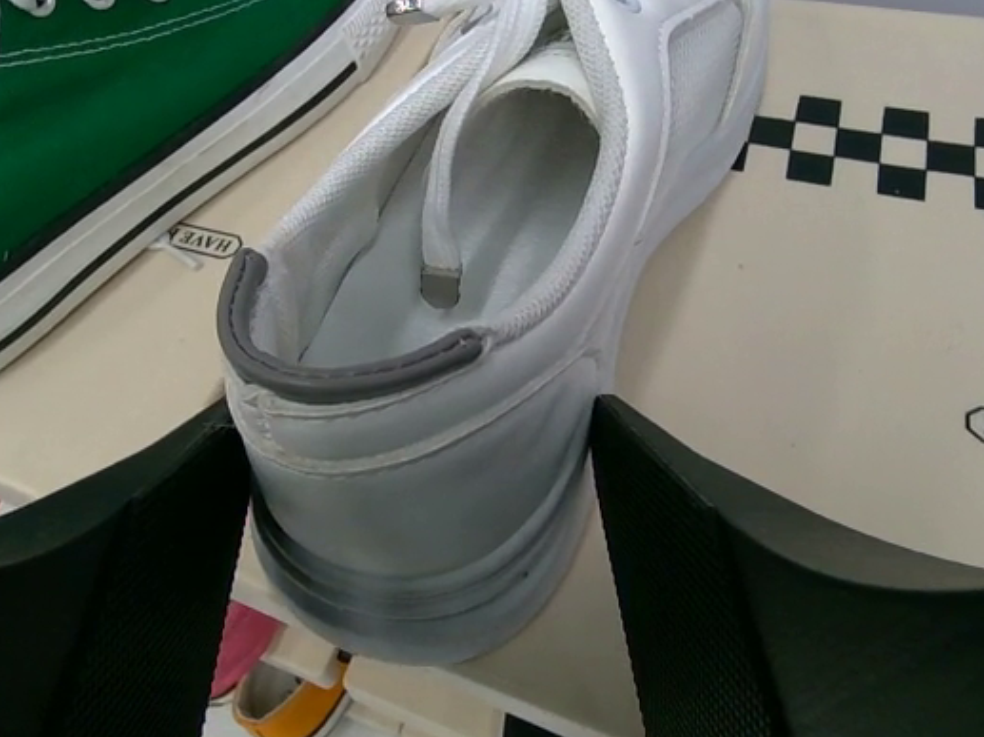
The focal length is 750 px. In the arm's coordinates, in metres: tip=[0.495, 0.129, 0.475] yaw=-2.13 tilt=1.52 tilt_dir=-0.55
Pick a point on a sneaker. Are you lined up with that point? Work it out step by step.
Sneaker: pixel (92, 58)
Spot straight below the gripper: (438, 474)
Offset right in the picture ≈ -0.091 m
Offset up in the picture ≈ 0.104 m
Picture right, in the arm's axes = (cos(yaw), sin(yaw)) = (cos(-2.13), sin(-2.13)) = (-0.531, -0.848)
Picture up, in the arm's axes = (-sin(yaw), cos(yaw)) = (0.848, -0.531)
Move = offset right × picture right + offset up × picture up = -0.091 × (-0.531, -0.848) + 0.104 × (0.848, -0.531) = (0.137, 0.022) m
Goal = tip + move = (0.495, 0.129) + (0.137, 0.022) = (0.632, 0.151) m
Length of the move = √(0.137² + 0.022²) = 0.139 m
Lined up (within 0.02 m)? 0.139 ≥ 0.02, so no
